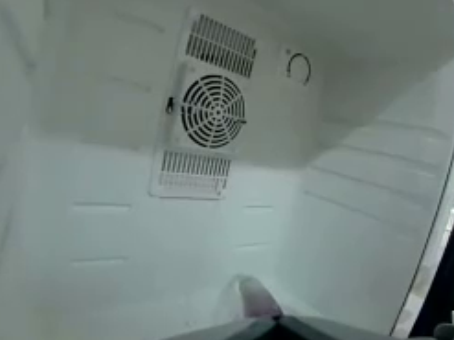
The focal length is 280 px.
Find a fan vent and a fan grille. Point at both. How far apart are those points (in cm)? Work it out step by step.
Fan vent: pixel (214, 43), depth ≈ 28.3 cm
Fan grille: pixel (214, 102), depth ≈ 30.2 cm
Offset across the image ≈ 6.3 cm
Depth offset = 30.2 − 28.3 = 1.9 cm
Total distance = √(offset across the image² + depth offset²) = √(6.3² + 1.9²) = 6.6 cm
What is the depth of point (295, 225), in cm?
44.3
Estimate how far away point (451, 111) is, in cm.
28.6
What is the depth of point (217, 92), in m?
0.303
